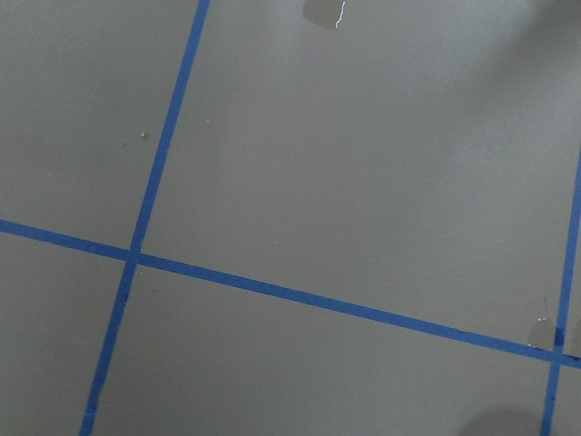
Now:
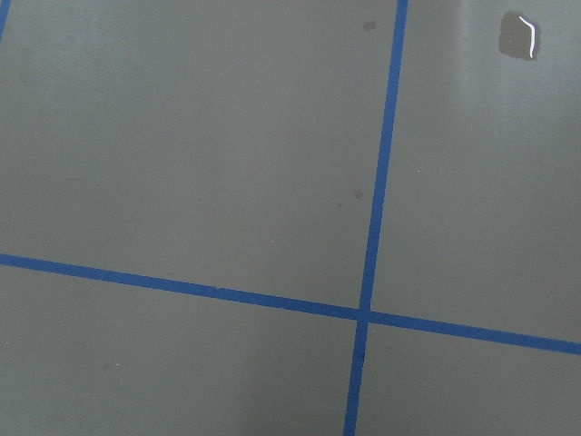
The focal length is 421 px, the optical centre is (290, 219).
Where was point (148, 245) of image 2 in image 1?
out of view
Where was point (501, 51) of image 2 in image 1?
[307, 17]
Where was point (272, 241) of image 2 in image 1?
[49, 174]
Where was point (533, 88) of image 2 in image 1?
[329, 56]
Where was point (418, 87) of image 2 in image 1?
[220, 39]
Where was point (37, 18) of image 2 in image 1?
out of view
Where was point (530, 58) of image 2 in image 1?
[334, 27]
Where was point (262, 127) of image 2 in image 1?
[55, 57]
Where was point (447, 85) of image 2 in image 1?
[248, 41]
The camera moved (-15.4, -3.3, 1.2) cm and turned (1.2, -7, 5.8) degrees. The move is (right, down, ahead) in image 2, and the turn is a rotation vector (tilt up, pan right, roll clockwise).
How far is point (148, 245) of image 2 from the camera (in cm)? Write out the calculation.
In image 1: out of view, so can't triangulate
Estimated depth ~ 39.4 cm
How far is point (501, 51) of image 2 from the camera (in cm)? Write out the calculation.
In image 1: (307, 17)
Lens distortion: small
Without the rotation = (307, 17) rotated by (-1.2, 7, -5.8) degrees = (338, 23)
Shift in x = 338 - 501 = -163 px
Pixels from centre = 338 - 290 = 48 px
Depth = (focal length * move right - pixels from centre * move ahead) / shift = (421 * (-15.4) - 48 * 1.2) / (-163) = (-6483.4 - 57.6) / (-163) = -6541 / (-163) = 40.1 cm
